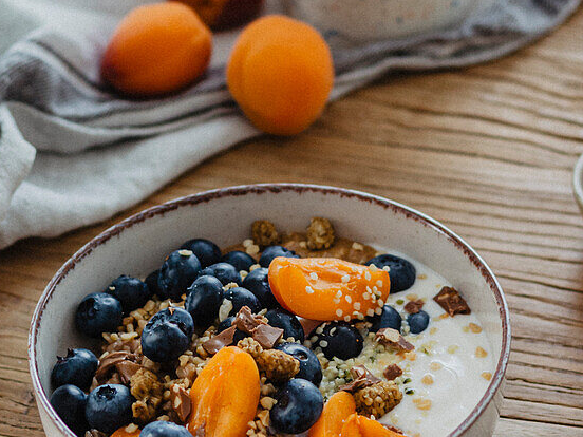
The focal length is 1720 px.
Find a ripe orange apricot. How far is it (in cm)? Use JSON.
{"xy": [280, 74], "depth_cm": 70.5}
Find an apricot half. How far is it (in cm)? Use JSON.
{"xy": [223, 403], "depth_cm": 53.8}
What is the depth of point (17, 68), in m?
0.719
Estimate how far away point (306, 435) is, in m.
0.548
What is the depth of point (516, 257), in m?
0.669
